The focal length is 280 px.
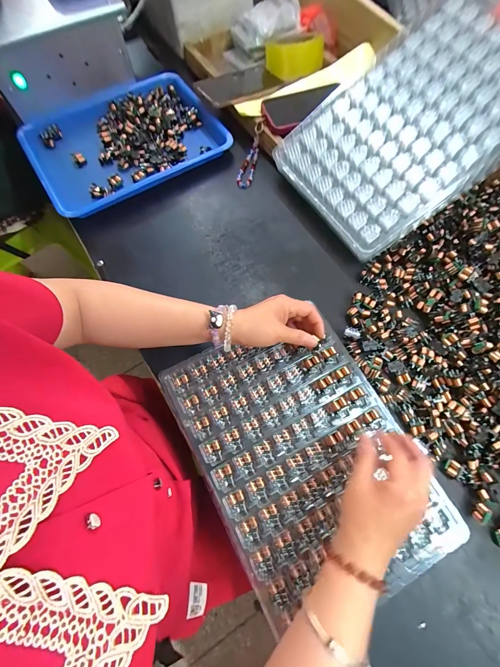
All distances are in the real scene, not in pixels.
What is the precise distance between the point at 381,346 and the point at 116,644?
1.293 feet

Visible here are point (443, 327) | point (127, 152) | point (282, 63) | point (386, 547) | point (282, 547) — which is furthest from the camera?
point (282, 63)

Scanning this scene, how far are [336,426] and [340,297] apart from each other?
0.206 m

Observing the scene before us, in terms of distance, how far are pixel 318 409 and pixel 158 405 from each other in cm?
31.4

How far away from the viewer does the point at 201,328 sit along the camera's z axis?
1.076 ft

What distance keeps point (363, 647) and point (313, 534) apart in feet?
0.322

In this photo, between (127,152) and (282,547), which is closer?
(282,547)

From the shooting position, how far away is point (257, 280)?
455 mm

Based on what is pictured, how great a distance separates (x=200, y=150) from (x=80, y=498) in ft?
1.838

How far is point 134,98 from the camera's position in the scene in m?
0.544

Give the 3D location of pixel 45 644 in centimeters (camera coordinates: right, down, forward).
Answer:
(-11.2, 17.1, 14.9)

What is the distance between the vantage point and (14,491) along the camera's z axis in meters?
0.169

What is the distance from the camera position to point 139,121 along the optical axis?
52.5 cm

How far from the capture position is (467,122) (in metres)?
0.395

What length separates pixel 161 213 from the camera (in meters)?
0.493

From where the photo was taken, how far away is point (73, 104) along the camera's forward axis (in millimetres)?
526

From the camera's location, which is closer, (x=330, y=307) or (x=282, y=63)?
(x=330, y=307)

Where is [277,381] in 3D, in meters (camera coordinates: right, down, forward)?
(0.037, 0.066, 0.378)

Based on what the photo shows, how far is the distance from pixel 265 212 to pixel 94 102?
1.261ft

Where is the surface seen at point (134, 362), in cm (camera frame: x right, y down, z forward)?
(-24.0, 6.1, 57.7)

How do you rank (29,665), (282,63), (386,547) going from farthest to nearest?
(282,63) → (386,547) → (29,665)

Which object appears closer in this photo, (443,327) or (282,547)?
(282,547)

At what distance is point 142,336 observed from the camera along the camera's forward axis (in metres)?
0.339
